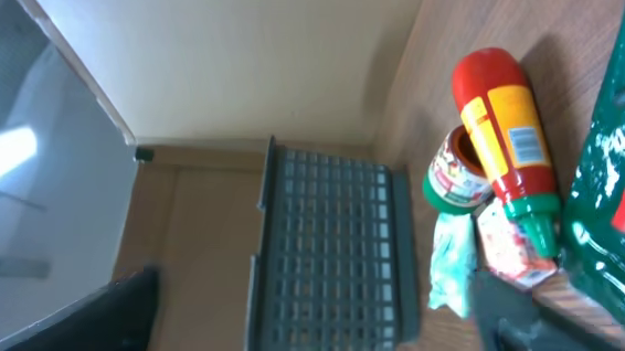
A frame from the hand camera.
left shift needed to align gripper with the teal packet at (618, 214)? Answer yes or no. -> no
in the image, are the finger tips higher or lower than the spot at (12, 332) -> In the image, the finger tips appear higher than the spot at (12, 332).
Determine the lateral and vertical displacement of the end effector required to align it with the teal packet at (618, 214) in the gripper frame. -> Move the gripper 17.5 cm to the right and 4.8 cm down.
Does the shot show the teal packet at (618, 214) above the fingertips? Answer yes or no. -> Yes.
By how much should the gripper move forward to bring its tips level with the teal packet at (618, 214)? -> 10.2 cm ahead.
